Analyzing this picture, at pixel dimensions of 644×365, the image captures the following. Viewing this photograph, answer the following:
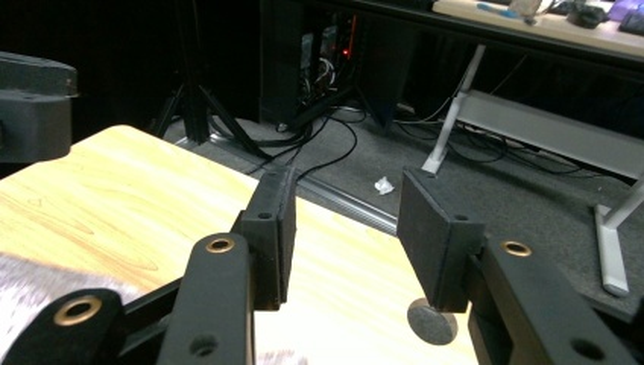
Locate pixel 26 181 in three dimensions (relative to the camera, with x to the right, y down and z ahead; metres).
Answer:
(-0.386, -0.002, 0.429)

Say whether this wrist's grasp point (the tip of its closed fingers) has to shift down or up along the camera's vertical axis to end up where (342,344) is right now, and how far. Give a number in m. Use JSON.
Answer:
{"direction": "down", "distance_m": 0.141}

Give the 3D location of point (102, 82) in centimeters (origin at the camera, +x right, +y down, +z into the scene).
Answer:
(-75.6, -34.8, 113.4)

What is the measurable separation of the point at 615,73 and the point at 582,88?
98.0cm

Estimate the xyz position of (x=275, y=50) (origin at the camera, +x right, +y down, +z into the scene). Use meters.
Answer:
(-0.201, -0.592, 1.470)

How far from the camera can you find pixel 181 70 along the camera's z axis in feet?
4.268

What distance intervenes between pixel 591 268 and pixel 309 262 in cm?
133.6

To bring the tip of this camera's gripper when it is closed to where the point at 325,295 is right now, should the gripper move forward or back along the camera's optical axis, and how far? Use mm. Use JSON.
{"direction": "forward", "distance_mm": 229}

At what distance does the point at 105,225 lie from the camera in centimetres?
38.6

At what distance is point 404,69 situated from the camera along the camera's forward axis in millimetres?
1382

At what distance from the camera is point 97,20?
1055 mm

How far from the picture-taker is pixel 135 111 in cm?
127.8

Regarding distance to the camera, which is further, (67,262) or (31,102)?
(67,262)

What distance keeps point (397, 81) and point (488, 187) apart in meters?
0.647

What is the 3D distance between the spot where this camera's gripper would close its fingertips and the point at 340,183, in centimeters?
133.9

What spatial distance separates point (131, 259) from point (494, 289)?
381 millimetres

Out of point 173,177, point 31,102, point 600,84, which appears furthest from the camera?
point 600,84

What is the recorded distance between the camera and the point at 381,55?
1.615 m

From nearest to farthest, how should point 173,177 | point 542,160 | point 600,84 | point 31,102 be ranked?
point 31,102, point 173,177, point 600,84, point 542,160

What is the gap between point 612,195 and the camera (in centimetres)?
155.4

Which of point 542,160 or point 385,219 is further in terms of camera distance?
point 542,160

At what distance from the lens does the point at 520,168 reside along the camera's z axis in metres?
1.662

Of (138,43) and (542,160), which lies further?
(542,160)

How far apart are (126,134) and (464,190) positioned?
1.360 meters

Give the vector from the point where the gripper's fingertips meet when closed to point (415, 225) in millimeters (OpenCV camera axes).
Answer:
(18, 4, -17)

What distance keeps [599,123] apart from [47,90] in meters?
2.008

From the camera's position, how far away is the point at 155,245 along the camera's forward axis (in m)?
0.371
